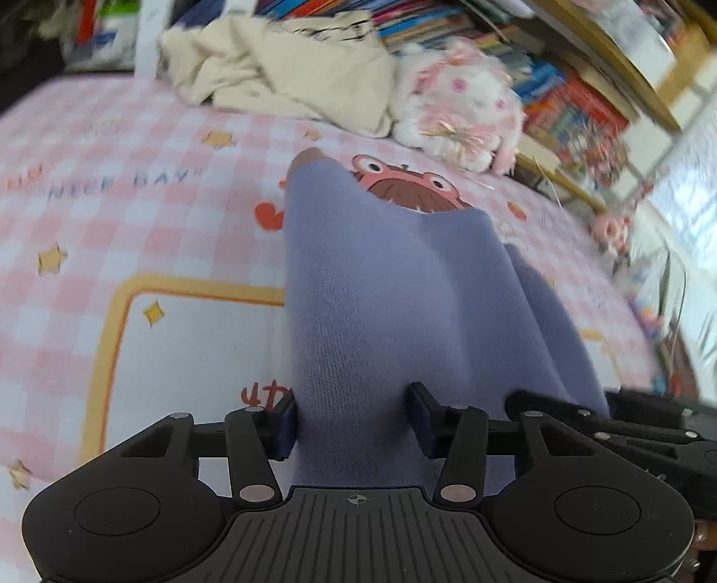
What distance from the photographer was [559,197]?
580 mm

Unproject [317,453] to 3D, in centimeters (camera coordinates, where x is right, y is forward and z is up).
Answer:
(-1.6, 11.8, -6.1)

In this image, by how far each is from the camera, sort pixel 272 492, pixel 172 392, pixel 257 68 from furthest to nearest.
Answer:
pixel 257 68, pixel 172 392, pixel 272 492

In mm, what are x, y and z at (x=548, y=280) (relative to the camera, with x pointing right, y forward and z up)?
(233, 376, 16)

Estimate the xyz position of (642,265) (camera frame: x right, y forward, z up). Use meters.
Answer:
(0.504, 0.453, 0.055)

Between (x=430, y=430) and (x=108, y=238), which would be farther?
(x=108, y=238)

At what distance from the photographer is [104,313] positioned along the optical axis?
0.165 meters

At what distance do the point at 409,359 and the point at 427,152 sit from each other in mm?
365

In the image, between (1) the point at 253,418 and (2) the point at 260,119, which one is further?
(2) the point at 260,119

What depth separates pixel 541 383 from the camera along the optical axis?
160mm

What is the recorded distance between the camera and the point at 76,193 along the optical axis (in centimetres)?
20.2

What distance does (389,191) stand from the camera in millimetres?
349

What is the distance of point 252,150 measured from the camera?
31.0cm

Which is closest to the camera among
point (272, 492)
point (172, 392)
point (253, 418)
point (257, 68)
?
point (272, 492)

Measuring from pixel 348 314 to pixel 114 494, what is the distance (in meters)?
0.114

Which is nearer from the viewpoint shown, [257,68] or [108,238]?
[108,238]

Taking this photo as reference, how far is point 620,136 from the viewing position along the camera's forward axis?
529 millimetres

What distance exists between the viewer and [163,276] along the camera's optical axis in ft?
0.643

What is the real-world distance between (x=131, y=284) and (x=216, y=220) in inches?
3.27

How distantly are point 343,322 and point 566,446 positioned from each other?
0.099m

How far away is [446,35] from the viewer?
420mm

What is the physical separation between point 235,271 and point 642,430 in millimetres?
249

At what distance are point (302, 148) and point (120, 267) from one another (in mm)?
228
